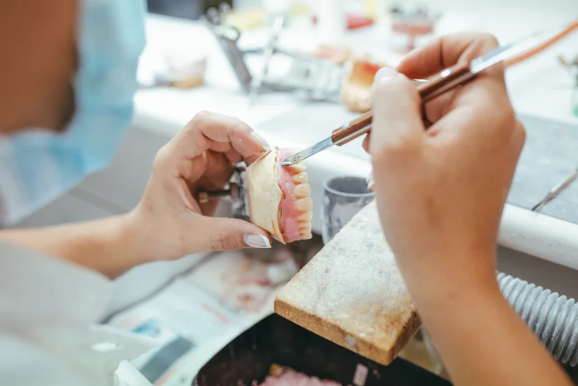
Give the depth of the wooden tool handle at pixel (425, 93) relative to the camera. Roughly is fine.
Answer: 37 cm.
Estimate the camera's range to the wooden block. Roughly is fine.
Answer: 41 cm.
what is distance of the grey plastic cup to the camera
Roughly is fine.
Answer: 52 cm.
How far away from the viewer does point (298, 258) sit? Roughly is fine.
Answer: 68 cm.
